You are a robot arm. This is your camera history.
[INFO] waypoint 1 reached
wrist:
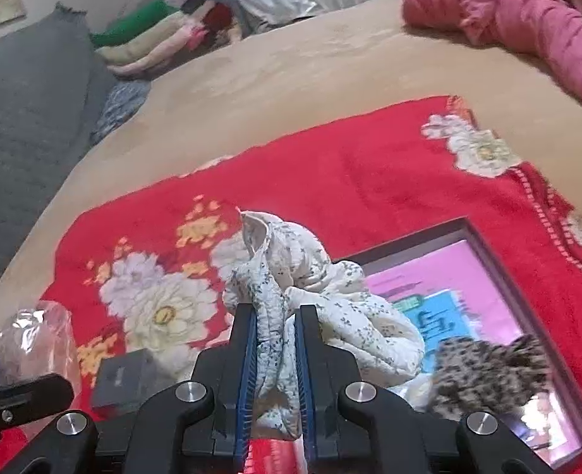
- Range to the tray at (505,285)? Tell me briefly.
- It's about 36.4 centimetres away.
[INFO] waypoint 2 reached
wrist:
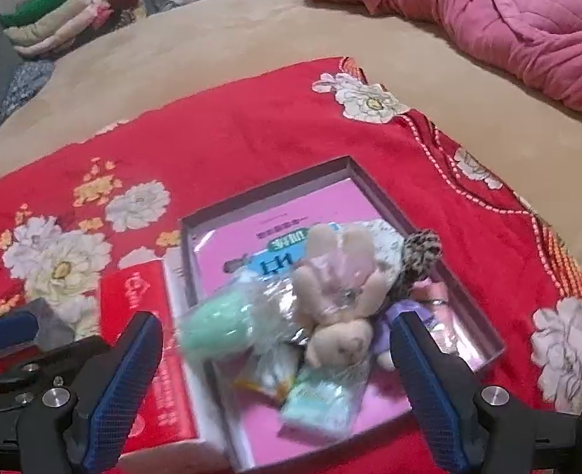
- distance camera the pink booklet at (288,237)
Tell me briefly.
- 43.6 centimetres.
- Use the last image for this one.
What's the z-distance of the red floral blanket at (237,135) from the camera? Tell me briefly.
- I'd say 60.6 centimetres.
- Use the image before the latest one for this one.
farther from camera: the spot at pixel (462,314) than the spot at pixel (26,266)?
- No
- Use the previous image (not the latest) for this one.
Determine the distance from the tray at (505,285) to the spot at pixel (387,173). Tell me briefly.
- 26.4 centimetres
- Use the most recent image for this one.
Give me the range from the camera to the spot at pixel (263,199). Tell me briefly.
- Somewhere near 47.0 centimetres.
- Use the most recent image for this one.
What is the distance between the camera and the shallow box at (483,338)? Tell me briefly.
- 29.0 centimetres, roughly.
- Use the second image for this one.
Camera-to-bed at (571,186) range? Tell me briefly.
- Roughly 39.4 centimetres.
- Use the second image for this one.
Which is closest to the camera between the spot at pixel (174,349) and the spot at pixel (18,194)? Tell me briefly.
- The spot at pixel (174,349) is in front.
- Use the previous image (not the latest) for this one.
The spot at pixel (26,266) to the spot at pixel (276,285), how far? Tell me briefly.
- Estimated: 90.3 centimetres.
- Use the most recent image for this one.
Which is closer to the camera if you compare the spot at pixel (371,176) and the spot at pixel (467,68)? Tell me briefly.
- The nearer one is the spot at pixel (371,176).
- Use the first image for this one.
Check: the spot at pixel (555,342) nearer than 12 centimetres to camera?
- No
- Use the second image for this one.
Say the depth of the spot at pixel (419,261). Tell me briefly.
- The depth is 29.3 centimetres.
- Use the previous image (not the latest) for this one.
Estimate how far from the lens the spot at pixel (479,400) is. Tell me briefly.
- Somewhere near 24.6 centimetres.
